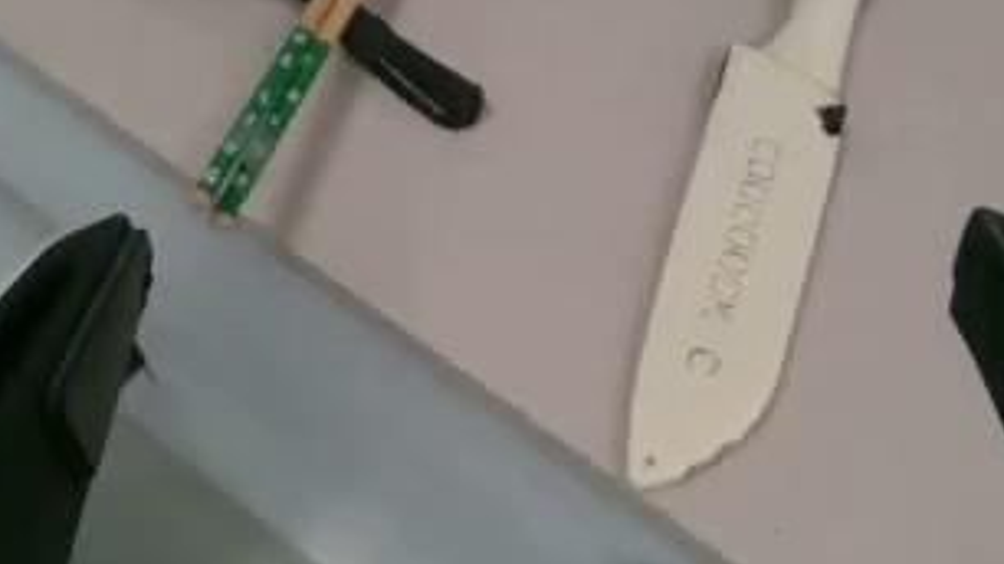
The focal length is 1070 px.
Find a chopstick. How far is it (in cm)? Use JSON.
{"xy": [241, 155], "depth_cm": 29.8}
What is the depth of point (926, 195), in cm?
31.2
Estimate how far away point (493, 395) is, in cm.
29.5
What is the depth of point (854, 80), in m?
0.326
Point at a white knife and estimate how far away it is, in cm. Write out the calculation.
Location: (736, 267)
Edges: (701, 147), (831, 182)
Apparent span = sqrt((831 - 701)^2 + (182 - 147)^2) = 135 px
Actual span ≈ 3.8 cm
Depth = focal length * actual span / apparent span = 1070 * 3.8 / 135 = 30.1 cm
